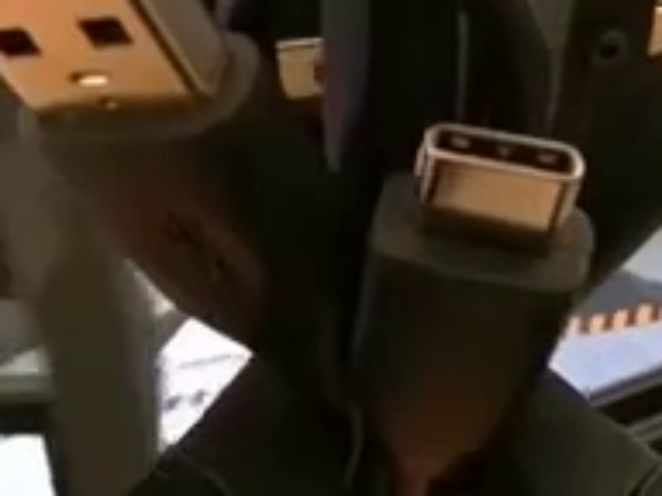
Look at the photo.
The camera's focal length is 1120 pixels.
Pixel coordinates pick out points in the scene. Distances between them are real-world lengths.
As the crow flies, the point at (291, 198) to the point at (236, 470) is 1.9 cm.
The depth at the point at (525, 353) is 7.5 cm.
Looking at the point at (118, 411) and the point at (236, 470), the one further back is the point at (118, 411).
